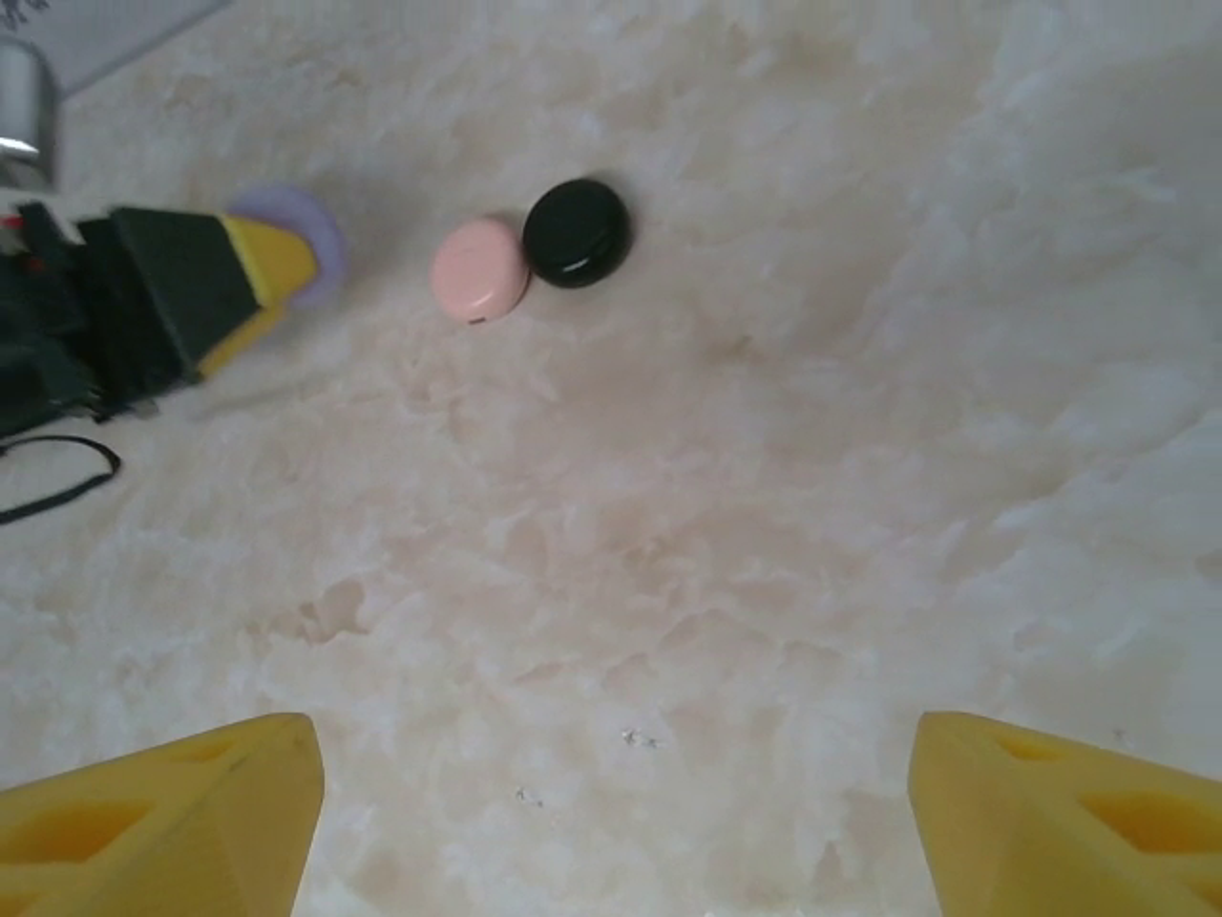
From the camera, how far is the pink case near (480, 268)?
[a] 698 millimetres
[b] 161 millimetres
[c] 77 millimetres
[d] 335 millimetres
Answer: [d] 335 millimetres
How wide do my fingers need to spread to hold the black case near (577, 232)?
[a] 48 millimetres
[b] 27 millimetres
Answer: [a] 48 millimetres
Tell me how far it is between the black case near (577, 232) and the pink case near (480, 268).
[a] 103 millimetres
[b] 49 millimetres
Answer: [b] 49 millimetres
